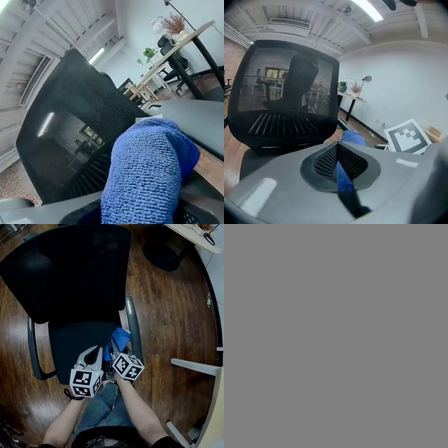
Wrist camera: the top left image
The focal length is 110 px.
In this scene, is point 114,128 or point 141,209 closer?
point 141,209

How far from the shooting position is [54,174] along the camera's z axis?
12.44 inches

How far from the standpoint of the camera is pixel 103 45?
4450mm

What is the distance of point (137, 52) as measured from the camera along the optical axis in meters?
3.90

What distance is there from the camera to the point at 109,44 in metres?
4.45

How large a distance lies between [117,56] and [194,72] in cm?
346.0

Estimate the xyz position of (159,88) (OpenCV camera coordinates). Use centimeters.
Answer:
(200.9, -110.1, 447.5)

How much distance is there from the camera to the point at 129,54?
14.988 feet

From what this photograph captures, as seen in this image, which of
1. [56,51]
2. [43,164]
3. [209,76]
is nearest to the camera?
[43,164]

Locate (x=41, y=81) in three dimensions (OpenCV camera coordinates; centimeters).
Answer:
(-181.6, -82.3, 275.3)

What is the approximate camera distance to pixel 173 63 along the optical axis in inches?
36.37

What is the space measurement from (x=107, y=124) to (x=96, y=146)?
6.5cm

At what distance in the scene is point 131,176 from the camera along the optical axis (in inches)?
2.12

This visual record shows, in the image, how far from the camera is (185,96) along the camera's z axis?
1.79m

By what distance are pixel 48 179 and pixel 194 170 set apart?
18.39 inches

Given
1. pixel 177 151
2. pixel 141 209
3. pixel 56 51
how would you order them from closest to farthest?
1. pixel 141 209
2. pixel 177 151
3. pixel 56 51

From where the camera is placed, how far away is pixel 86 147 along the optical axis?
0.29m

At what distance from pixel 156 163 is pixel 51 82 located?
1.395 ft

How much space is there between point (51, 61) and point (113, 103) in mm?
2978

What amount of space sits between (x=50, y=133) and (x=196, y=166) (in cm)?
90.6

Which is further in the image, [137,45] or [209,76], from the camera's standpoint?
[137,45]

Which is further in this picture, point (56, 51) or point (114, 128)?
point (56, 51)

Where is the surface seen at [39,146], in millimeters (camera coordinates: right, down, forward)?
(-261, 110, 358)
